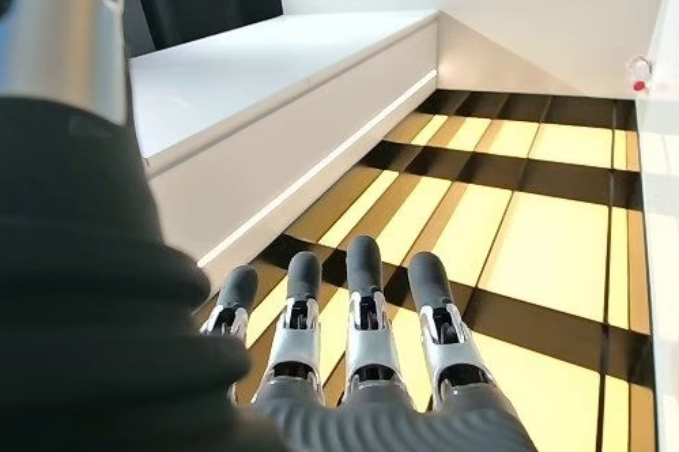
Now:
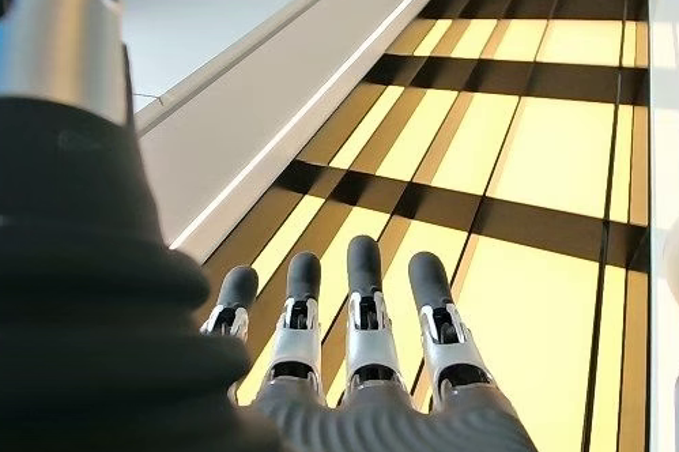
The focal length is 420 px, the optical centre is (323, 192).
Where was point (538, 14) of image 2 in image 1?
[529, 117]
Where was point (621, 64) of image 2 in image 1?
[612, 167]
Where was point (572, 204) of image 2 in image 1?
[567, 305]
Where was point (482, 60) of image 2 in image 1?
[476, 153]
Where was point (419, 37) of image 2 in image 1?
[416, 128]
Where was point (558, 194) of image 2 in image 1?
[554, 292]
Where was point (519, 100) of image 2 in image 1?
[511, 194]
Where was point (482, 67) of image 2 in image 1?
[476, 160]
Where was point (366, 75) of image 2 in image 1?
[363, 158]
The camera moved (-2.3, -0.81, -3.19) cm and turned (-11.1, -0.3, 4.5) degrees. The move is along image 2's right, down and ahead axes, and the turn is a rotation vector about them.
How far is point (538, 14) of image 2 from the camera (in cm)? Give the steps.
Same point in image 1: (529, 117)
Lens distortion: small
Corrected for the turn = (529, 117) rotated by (11.1, 0.3, -4.5) degrees = (534, 11)
Disparity in x = 534 - 538 = -4 px, too small to triangulate
Depth ≈ 151.9 cm
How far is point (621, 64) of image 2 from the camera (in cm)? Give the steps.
Same point in image 1: (612, 167)
Lens distortion: too large to triangulate
Depth ≈ 120.0 cm
